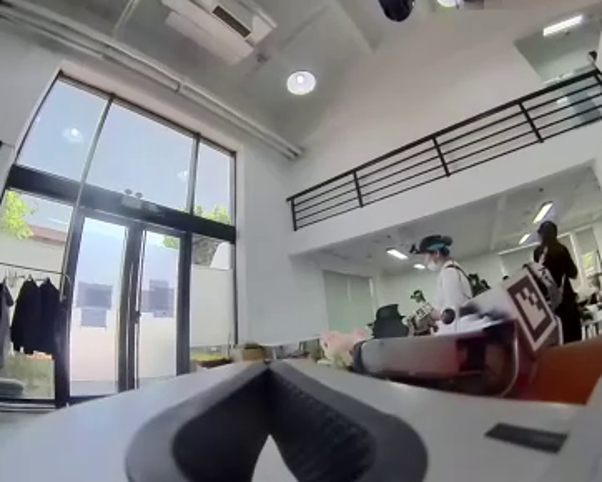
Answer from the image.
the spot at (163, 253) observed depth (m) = 3.3
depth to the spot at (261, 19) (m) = 3.0
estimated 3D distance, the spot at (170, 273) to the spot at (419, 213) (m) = 3.8
